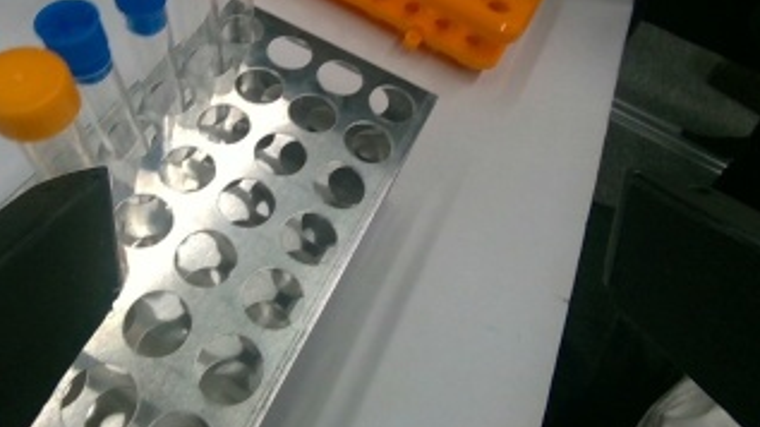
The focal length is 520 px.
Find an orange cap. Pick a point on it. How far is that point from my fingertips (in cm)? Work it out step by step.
Where the fingertips would meet: pixel (358, 185), depth ≈ 11.4 cm
Orange cap: pixel (22, 85), depth ≈ 11.8 cm
Ahead = object depth − fingertip depth = 11.8 − 11.4 = 0.4 cm
Right of the fingertips ≈ -7.6 cm
Down from the fingertips ≈ -2.3 cm
Straight-line distance = √(ahead² + right² + down²) = √(0.4² + (-7.6)² + (-2.3)²) = 8.0 cm
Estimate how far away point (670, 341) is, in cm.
7.6
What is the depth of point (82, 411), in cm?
12.9
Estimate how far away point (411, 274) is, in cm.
24.9
